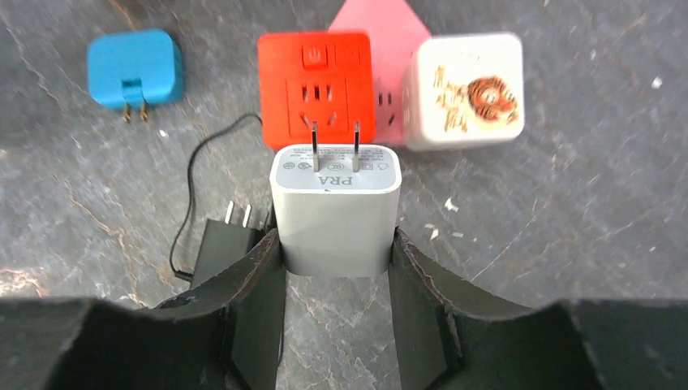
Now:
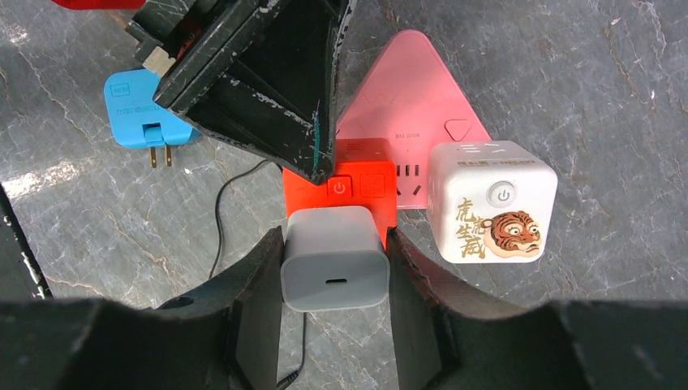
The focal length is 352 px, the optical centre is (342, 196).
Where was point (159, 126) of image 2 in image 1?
[139, 82]
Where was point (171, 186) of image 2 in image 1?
[142, 149]
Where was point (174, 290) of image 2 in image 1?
[127, 269]
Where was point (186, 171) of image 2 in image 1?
[161, 133]
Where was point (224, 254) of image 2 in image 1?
[193, 221]
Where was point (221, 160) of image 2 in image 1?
[199, 121]
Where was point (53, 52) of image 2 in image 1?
[42, 28]
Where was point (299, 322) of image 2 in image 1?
hidden
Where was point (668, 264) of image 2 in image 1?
[657, 205]
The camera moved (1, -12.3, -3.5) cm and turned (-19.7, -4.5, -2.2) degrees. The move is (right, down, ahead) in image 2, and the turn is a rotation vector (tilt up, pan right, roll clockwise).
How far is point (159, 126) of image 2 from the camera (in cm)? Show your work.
In image 1: (139, 82)
Lens distortion: small
With the camera's turn undone = (139, 82) rotated by (19.7, 4.5, 2.2) degrees = (146, -75)
Disparity in y = -75 - 126 = -201 px
Pixels from centre = -75 - 196 = -271 px
Depth = (focal length * move down - pixels from centre * move ahead) / disparity = (352 * (-12.3) - (-271) * (-3.5)) / (-201) = (-4329.6 - 948.5) / (-201) = -5278.1 / (-201) = 26.3 cm
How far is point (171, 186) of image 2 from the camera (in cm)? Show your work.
In image 1: (142, 149)
Lens distortion: small
With the camera's turn undone = (142, 149) rotated by (19.7, 4.5, 2.2) degrees = (161, 11)
Disparity in y = 11 - 186 = -175 px
Pixels from centre = 11 - 196 = -185 px
Depth = (focal length * move down - pixels from centre * move ahead) / disparity = (352 * (-12.3) - (-185) * (-3.5)) / (-175) = (-4329.6 - 647.5) / (-175) = -4977.1 / (-175) = 28.4 cm
